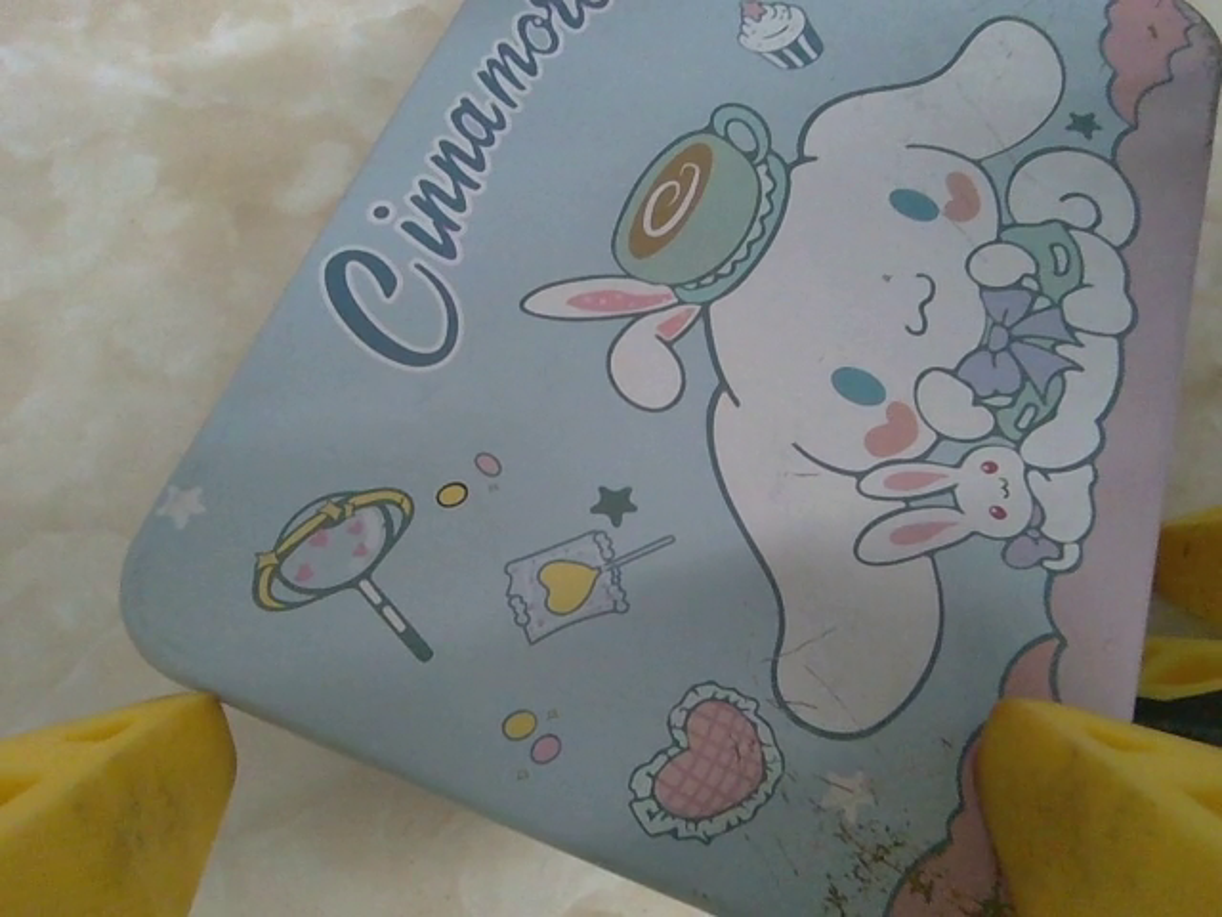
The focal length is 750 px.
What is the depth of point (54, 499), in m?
0.172
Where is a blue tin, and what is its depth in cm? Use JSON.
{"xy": [478, 572], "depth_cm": 10.0}
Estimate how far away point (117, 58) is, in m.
0.213
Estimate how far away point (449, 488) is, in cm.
10.4
